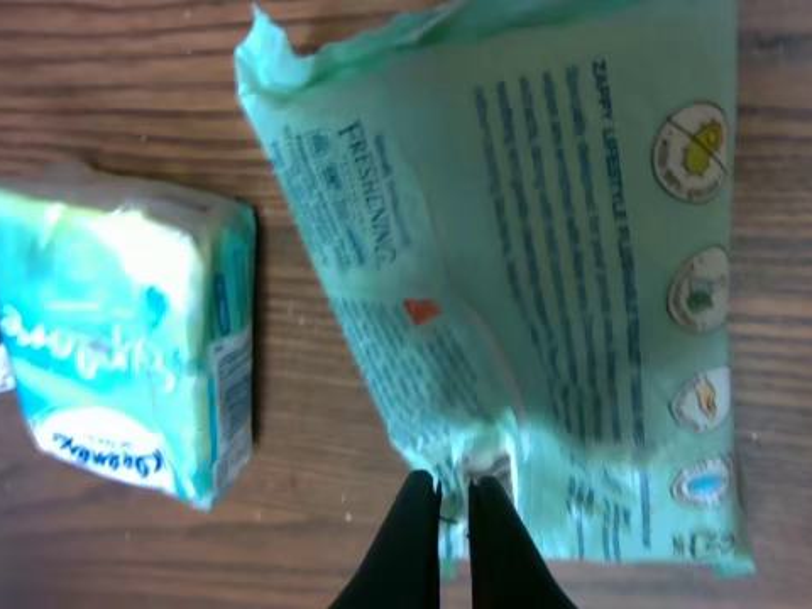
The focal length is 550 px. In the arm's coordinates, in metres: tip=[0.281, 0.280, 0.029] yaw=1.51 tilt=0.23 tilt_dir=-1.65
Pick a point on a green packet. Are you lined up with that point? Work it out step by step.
Green packet: pixel (498, 137)
Where the gripper would land: (493, 434)
Offset right in the image ≈ -0.002 m
Offset up in the image ≈ 0.058 m
Image right, in the arm's axes = (cos(yaw), sin(yaw)) = (cos(1.51), sin(1.51)) = (0.061, 0.998)
Image up, in the arm's axes = (-sin(yaw), cos(yaw)) = (-0.998, 0.061)
Move = offset right × image right + offset up × image up = -0.002 × (0.061, 0.998) + 0.058 × (-0.998, 0.061) = (-0.058, 0.002) m
New position = tip + move = (0.281, 0.280) + (-0.058, 0.002) = (0.223, 0.282) m
Length of the move = √((-0.058)² + 0.002²) = 0.058 m
Lined up (within 0.02 m)? 0.058 ≥ 0.02, so no
